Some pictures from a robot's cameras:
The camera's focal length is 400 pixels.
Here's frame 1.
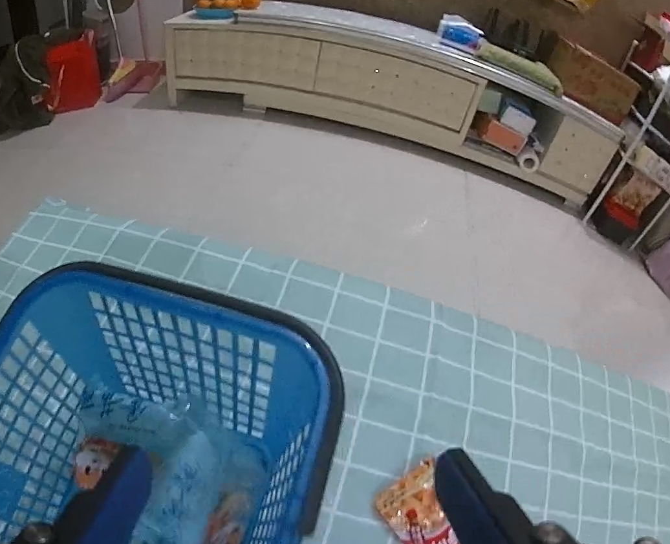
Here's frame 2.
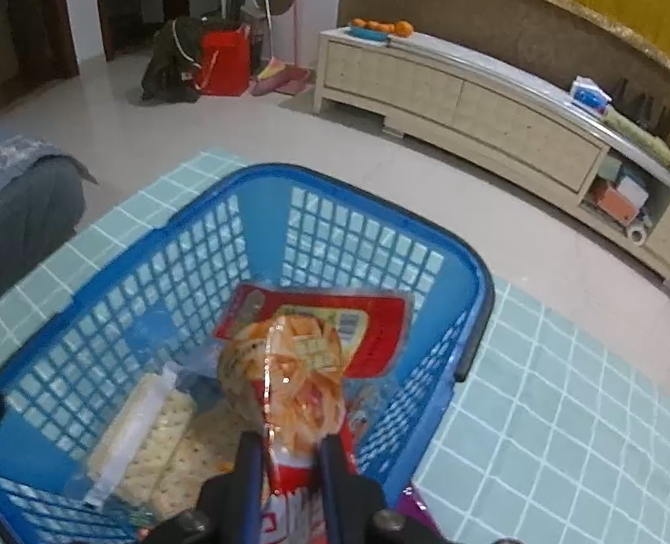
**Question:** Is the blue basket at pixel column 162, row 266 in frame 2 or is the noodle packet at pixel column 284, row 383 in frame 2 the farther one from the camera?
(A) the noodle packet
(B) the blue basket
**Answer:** B

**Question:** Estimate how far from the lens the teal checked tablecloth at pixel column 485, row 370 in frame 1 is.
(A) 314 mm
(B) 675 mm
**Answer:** A

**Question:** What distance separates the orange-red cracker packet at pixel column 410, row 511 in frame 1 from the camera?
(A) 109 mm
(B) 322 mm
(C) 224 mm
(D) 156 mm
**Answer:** C

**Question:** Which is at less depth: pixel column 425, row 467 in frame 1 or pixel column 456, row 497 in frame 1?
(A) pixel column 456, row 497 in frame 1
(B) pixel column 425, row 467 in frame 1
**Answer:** A

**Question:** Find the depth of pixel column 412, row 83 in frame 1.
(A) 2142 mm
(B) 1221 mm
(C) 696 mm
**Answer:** B

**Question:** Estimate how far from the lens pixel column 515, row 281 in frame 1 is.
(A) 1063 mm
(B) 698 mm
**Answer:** A

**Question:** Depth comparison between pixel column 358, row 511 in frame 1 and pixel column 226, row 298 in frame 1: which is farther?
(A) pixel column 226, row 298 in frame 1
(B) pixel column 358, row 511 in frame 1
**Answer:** B

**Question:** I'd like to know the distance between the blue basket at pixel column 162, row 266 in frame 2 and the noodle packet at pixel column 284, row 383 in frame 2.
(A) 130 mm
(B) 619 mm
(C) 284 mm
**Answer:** A

